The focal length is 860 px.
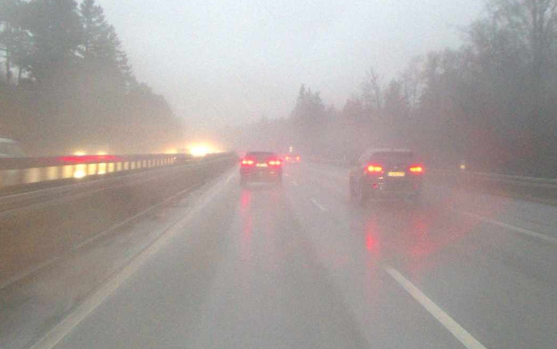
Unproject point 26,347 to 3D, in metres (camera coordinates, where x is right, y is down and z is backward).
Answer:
(-1.92, 1.25, -6.60)

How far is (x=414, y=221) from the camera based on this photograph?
80.4ft

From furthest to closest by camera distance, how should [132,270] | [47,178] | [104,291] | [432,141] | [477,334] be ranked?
[432,141] → [47,178] → [132,270] → [104,291] → [477,334]

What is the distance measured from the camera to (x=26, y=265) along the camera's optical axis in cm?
1055

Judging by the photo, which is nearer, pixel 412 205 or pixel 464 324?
pixel 464 324

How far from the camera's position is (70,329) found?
25.1ft

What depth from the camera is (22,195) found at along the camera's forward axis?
558 inches

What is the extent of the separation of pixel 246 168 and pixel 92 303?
27.7m

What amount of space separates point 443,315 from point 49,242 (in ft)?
18.9

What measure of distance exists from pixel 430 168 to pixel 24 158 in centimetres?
1119

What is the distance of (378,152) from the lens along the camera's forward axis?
2454cm

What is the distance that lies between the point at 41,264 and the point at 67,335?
12.9ft

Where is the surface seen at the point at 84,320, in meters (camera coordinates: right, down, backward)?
(-1.77, 1.27, -7.91)

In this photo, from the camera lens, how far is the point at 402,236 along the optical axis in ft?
80.3

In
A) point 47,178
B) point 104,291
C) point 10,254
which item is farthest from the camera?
point 47,178

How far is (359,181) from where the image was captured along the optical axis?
80.1 feet

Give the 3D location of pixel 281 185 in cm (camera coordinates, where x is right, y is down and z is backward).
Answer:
(14, 43, -3653)

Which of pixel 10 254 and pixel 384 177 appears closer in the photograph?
pixel 10 254

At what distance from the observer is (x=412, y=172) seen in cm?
2445

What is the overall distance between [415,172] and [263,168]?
12.9m

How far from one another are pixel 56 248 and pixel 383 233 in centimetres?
1387

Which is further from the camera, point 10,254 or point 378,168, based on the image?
point 378,168

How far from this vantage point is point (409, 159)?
80.2ft
